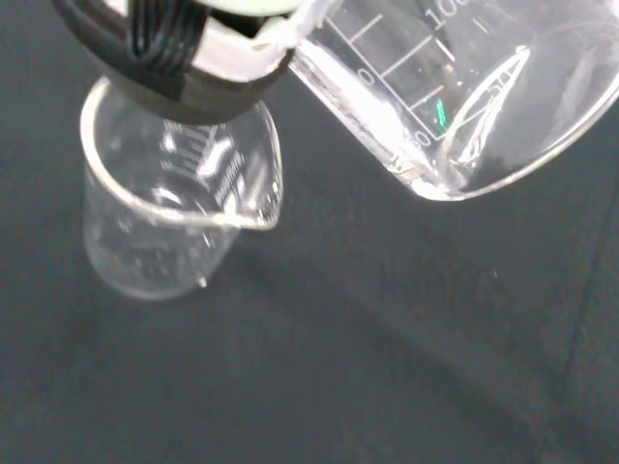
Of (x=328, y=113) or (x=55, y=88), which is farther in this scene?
(x=328, y=113)

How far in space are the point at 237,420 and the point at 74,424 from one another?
6.9cm

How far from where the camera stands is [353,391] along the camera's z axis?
0.30 meters

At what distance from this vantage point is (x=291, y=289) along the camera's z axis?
0.30 m

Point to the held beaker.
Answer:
[455, 98]

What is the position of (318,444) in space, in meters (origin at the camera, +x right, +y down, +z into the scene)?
(0.003, 0.100, 0.280)

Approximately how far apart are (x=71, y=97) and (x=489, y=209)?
0.25 m

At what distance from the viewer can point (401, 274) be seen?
33.2 cm

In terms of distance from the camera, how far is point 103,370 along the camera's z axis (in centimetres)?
26.0

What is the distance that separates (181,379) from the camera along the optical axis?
0.27 m

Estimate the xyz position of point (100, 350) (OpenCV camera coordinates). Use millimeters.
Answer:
(-93, 52, 262)

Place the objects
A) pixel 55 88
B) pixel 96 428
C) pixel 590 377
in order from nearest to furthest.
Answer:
pixel 96 428
pixel 55 88
pixel 590 377

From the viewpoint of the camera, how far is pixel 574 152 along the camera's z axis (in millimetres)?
421

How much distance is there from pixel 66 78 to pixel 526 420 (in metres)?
0.30

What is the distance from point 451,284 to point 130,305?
6.98 inches

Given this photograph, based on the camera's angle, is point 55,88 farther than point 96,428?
Yes

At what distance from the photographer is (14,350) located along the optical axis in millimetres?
251

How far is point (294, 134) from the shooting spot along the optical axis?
34.3cm
